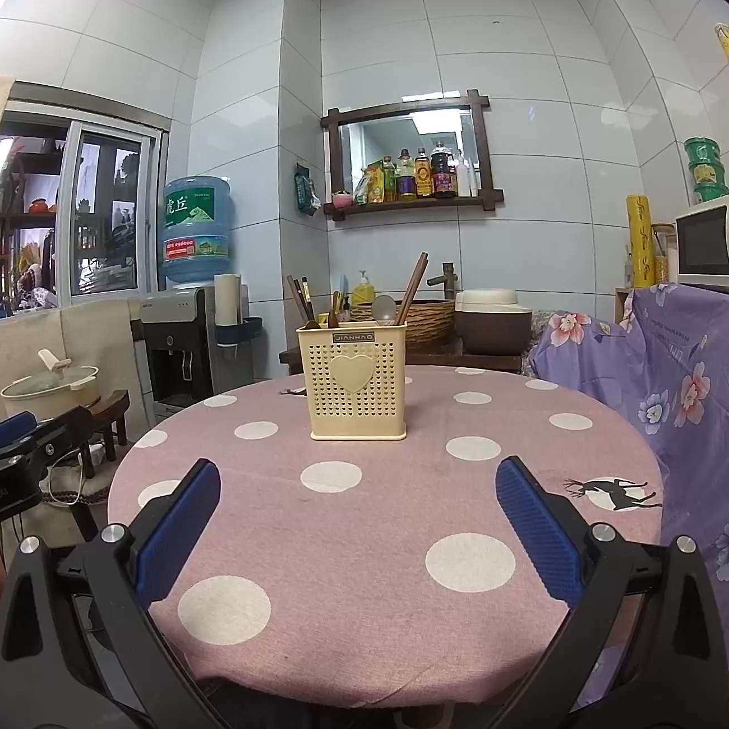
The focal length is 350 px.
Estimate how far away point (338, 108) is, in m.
1.342
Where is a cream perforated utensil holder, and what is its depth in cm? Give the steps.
Location: (352, 363)
Edges: (305, 381), (404, 381)
Span in pixels = 404 - 305 = 99 px
Actual span ~ 13.0 cm
Depth = focal length * actual span / span in pixels = 350 * 13.0 / 99 = 46.0 cm
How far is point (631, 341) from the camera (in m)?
0.805
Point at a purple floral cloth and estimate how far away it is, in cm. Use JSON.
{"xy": [654, 363], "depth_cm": 76.8}
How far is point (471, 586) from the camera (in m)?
0.198
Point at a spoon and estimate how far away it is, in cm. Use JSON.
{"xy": [383, 307], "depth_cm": 48.1}
